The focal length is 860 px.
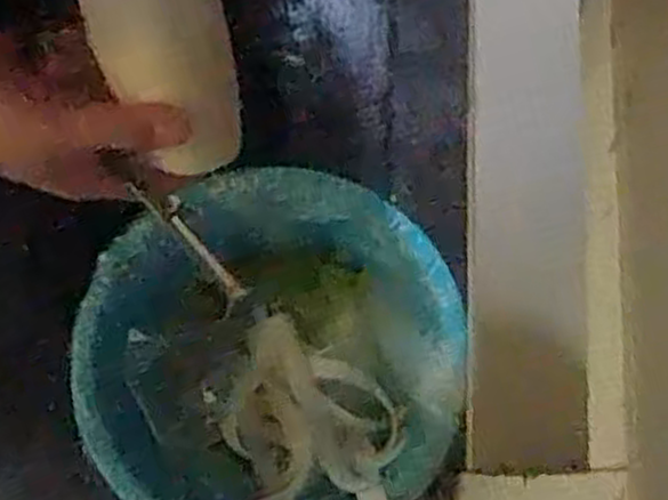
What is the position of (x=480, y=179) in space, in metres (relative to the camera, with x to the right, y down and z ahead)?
(0.116, -0.056, 0.683)

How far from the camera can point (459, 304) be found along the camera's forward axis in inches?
26.74

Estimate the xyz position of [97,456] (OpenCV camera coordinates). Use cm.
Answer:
(-18.6, 16.3, 67.7)

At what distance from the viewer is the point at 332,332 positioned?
0.78 metres

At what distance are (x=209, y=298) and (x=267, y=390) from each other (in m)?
0.09

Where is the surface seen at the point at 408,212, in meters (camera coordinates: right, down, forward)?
(0.061, -0.030, 0.702)

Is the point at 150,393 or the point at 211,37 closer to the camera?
the point at 211,37

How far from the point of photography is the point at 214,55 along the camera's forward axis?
0.40 m

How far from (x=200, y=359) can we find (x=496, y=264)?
26.1 centimetres

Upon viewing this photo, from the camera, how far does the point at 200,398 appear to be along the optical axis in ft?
2.35

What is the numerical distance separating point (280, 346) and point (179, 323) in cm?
8.9

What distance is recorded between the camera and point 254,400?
729mm

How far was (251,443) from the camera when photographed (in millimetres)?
709

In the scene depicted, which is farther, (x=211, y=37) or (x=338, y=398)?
(x=338, y=398)

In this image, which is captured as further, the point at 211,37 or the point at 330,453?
the point at 330,453

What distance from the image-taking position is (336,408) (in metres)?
0.74

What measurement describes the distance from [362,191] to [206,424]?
23.1 centimetres

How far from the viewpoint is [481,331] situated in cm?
65.7

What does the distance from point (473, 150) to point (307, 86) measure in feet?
0.46

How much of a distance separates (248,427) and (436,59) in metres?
0.34

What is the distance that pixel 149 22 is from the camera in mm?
382
